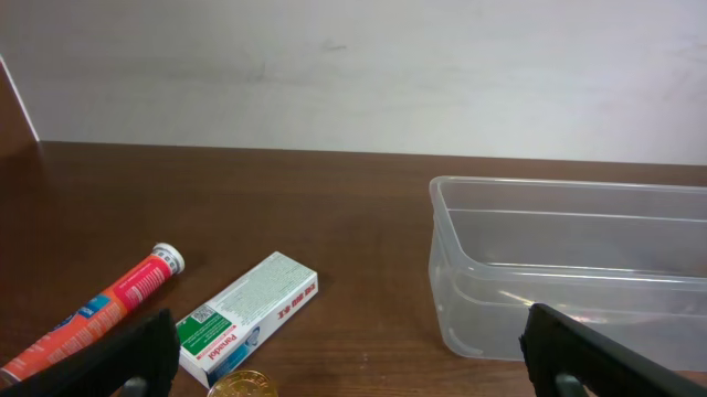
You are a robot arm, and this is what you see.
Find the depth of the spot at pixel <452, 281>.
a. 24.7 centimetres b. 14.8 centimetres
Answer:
a
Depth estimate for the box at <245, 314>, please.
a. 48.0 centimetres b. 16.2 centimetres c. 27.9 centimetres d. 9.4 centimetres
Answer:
c
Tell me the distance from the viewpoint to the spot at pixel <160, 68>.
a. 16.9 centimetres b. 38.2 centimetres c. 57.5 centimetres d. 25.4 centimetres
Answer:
c
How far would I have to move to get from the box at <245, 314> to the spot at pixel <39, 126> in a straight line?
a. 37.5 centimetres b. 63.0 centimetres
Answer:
b
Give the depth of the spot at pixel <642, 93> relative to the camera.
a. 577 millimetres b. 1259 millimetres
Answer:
a
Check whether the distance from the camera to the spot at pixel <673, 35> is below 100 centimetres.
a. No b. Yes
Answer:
b
